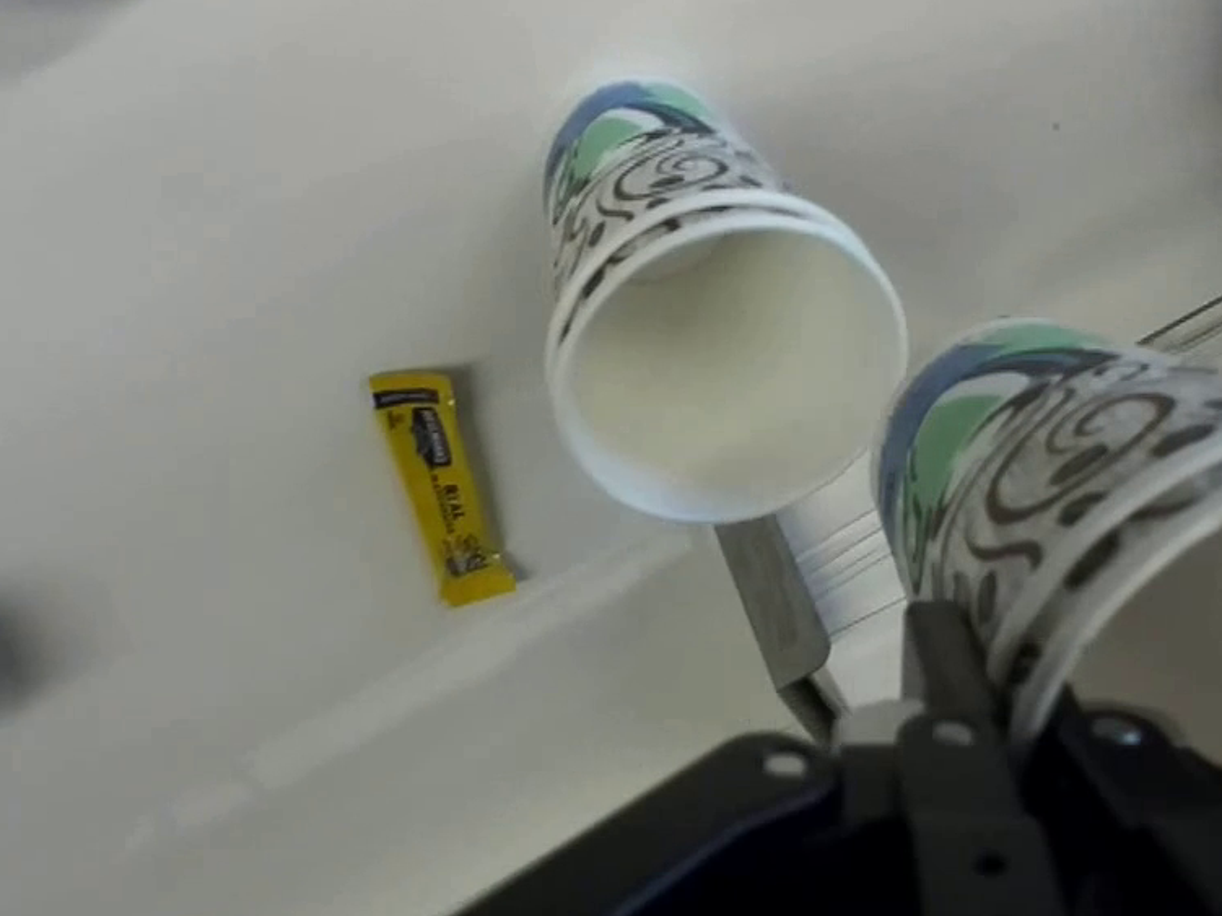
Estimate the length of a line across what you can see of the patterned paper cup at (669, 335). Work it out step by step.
Real size ≈ 8.3 cm
Edge pixels: (571, 448), (793, 195)
Size in pixels = sqrt((793 - 571)^2 + (448 - 195)^2) = 337 px
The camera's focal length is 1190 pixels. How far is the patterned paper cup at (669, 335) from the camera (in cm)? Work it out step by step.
Depth = focal length * real size / size in pixels = 1190 * 8.3 / 337 = 29.3 cm
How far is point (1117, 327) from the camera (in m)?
0.485
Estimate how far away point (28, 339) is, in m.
0.363
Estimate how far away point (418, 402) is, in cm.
41.0
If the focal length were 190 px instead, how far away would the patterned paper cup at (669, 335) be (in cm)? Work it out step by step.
Depth = focal length * real size / size in pixels = 190 * 8.3 / 337 = 4.7 cm
